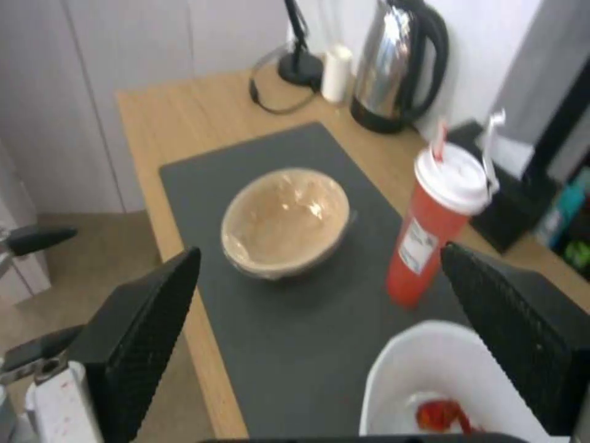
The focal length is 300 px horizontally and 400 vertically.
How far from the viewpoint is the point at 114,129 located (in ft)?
4.32

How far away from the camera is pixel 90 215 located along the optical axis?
5.048 ft

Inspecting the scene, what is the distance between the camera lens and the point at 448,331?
354mm

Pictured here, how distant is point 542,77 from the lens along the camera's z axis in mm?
637

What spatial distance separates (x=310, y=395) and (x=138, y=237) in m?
1.39

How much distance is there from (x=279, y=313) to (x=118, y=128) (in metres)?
1.24

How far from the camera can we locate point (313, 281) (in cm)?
48.3

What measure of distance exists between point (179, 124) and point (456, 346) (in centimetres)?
62.1

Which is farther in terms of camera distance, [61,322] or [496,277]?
[61,322]

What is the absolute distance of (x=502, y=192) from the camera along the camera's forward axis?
0.54 metres

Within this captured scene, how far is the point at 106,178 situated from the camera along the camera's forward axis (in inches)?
56.71

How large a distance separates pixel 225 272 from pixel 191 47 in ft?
3.25

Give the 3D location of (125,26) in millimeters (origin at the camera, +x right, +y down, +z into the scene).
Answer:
(-637, -551, 1102)

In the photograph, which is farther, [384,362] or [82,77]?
[82,77]

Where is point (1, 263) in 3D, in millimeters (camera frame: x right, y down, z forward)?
(-314, 31, 316)

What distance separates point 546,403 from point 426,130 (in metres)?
0.78

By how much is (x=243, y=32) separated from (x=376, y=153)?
0.78 meters

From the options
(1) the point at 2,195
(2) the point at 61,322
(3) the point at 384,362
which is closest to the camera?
(3) the point at 384,362

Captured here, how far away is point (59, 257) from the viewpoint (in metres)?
1.39

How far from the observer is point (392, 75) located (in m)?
0.69

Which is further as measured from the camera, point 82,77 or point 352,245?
point 82,77

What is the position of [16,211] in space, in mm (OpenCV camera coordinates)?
(-1128, -35, 1192)

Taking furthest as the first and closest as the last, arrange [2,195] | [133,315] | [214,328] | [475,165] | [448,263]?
1. [2,195]
2. [214,328]
3. [475,165]
4. [448,263]
5. [133,315]
